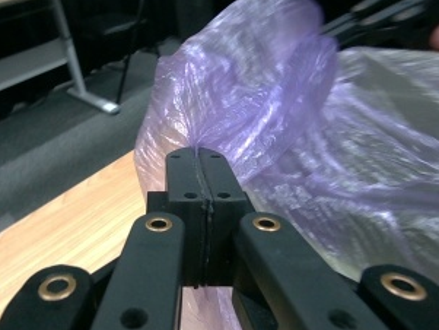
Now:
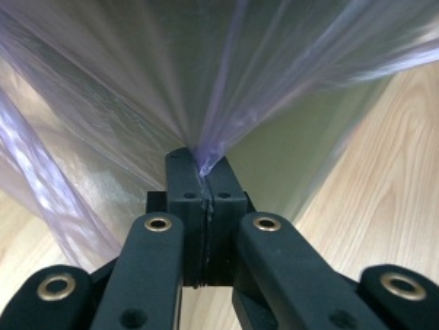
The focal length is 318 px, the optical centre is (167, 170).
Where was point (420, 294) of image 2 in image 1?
on the gripper
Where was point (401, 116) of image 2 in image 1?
out of view
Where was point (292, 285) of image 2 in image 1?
on the gripper
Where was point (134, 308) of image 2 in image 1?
on the gripper
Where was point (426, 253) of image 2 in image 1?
out of view
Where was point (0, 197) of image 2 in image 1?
hidden
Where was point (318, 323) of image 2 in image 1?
on the gripper
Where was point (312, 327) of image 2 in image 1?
on the gripper
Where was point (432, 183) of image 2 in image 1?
out of view
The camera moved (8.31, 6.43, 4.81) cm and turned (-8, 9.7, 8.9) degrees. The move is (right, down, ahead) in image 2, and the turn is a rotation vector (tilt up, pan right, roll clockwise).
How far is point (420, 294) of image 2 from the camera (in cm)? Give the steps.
Same point in image 1: it moves with the camera, so can't triangulate
Estimated depth: about 5.4 cm
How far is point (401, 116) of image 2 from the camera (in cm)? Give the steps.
Same point in image 1: out of view, so can't triangulate
Estimated depth: about 29.9 cm
